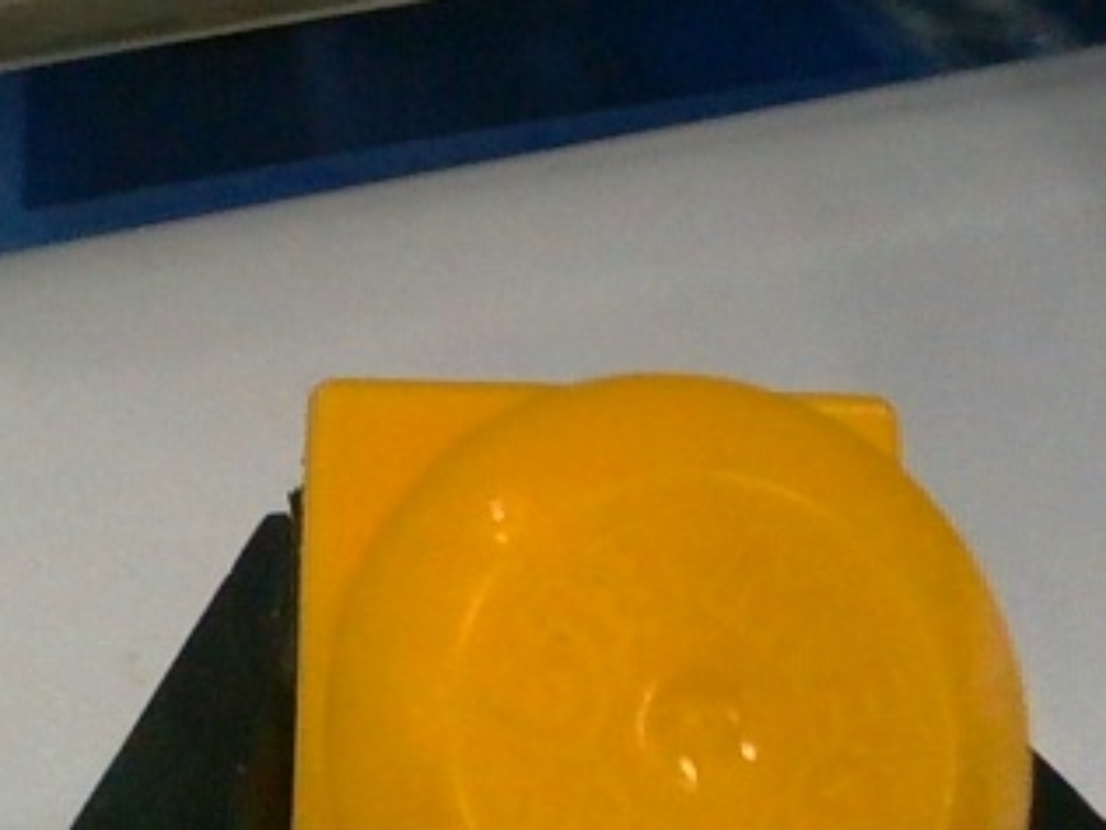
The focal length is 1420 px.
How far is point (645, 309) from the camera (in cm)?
38.8
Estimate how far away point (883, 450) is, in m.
0.067
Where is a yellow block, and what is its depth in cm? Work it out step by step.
Position in the image: (663, 765)
Opposite edges: (299, 721), (1023, 721)
Apparent size = 1023 - 299 = 724 px
Physical size ~ 3.3 cm
Distance from the camera = focal length * physical size / apparent size = 1420 * 3.3 / 724 = 6.5 cm
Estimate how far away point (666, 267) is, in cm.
39.9
